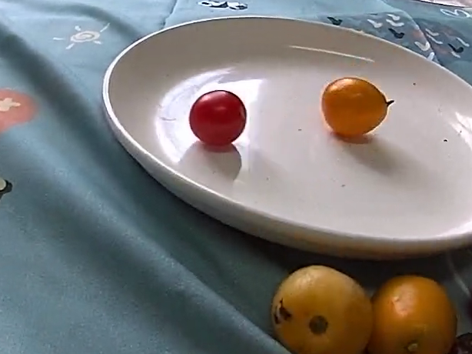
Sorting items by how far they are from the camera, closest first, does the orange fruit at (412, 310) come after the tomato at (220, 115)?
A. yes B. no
B
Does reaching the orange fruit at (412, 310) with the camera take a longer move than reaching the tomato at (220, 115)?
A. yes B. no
B
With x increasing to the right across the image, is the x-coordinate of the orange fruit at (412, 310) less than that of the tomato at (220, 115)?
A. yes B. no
B
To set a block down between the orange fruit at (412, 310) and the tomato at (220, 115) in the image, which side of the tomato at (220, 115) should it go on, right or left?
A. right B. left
A
